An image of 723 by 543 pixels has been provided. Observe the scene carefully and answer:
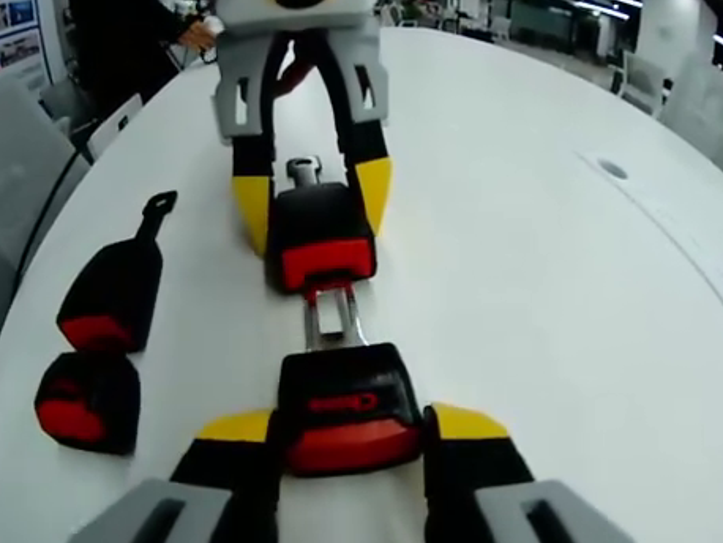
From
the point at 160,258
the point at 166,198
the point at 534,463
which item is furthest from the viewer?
the point at 166,198

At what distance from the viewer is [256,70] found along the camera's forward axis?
0.147 m

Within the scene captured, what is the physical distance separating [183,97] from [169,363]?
21.51 inches

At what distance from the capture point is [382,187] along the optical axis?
18.3 centimetres

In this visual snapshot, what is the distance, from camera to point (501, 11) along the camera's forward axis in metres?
3.749

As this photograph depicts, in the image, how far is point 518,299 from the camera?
0.552 ft

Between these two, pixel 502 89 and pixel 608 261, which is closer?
pixel 608 261

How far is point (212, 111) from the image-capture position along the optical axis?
39.7cm

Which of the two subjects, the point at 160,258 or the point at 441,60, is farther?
the point at 441,60

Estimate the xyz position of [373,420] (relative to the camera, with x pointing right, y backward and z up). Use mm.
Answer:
(4, -103, -49)

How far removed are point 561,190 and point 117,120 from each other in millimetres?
894

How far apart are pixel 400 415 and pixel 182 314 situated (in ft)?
0.406

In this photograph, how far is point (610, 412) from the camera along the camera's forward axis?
11.8 cm

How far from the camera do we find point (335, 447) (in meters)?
0.098

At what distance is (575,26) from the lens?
335.9cm

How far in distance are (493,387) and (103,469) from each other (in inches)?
7.12

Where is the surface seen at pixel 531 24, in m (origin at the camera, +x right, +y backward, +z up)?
(2.796, -3.717, 3.892)

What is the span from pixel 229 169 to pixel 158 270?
0.436 feet

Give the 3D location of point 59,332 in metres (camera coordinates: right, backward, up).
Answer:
(-0.189, -0.143, -0.040)

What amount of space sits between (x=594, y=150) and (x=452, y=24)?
16.498 ft

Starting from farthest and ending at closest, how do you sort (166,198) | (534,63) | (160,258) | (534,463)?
(534,63), (166,198), (160,258), (534,463)

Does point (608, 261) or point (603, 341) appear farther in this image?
point (608, 261)

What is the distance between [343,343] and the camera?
5.78 inches
